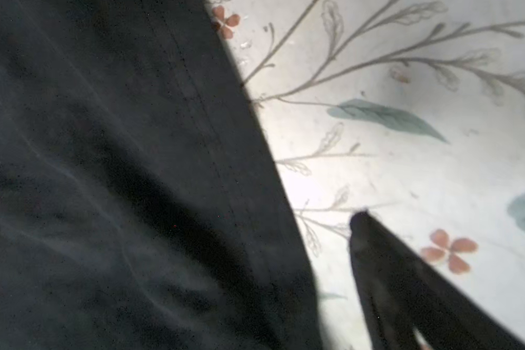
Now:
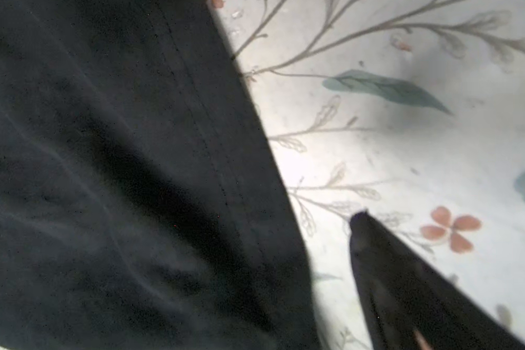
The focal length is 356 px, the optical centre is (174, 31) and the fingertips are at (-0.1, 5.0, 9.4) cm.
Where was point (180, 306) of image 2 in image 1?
[191, 324]
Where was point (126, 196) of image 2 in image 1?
[138, 216]
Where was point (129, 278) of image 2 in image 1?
[140, 296]
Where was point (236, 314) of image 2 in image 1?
[246, 333]
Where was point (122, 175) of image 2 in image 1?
[135, 196]
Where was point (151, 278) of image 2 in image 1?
[162, 297]
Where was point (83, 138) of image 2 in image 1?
[97, 159]
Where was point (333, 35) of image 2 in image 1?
[336, 66]
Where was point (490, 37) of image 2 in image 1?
[481, 72]
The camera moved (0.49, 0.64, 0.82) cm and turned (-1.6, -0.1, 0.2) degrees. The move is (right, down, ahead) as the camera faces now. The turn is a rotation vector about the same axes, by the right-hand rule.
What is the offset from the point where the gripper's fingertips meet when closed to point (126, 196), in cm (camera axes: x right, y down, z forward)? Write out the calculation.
Match in image 1: (138, 216)
Lens distortion: small
Corrected for the turn = (138, 216) rotated by (1.6, 0.1, -0.2) degrees = (140, 204)
Shift in x = 140 - 126 = 14 px
Pixels from centre = 140 - 174 = -34 px
Depth = (focal length * move right - pixels from centre * move ahead) / shift = (356 * 0.49 - (-34) * 0.82) / 14 = (174.44 - (-27.88)) / 14 = 202.32 / 14 = 14.5 cm
Right of the camera: about -2.0 cm
Down from the camera: about 6.3 cm
Offset = (right, down, depth) - fingertips = (-2.0, 6.3, 14.5) - (-0.1, 5.0, 9.4) = (-1.9, 1.3, 5.1) cm
Between the fingers? no
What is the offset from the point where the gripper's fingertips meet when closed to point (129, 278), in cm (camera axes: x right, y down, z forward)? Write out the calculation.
Match in image 1: (140, 296)
Lens distortion: small
Corrected for the turn = (140, 296) rotated by (1.6, 0.1, -0.2) degrees = (142, 281)
Shift in x = 142 - 129 = 13 px
Pixels from centre = 142 - 174 = -32 px
Depth = (focal length * move right - pixels from centre * move ahead) / shift = (356 * 0.49 - (-32) * 0.82) / 13 = (174.44 - (-26.24)) / 13 = 200.68 / 13 = 15.4 cm
Right of the camera: about -2.0 cm
Down from the camera: about 10.0 cm
Offset = (right, down, depth) - fingertips = (-2.0, 10.0, 15.4) - (-0.1, 5.0, 9.4) = (-1.9, 5.0, 6.0) cm
Between the fingers? no
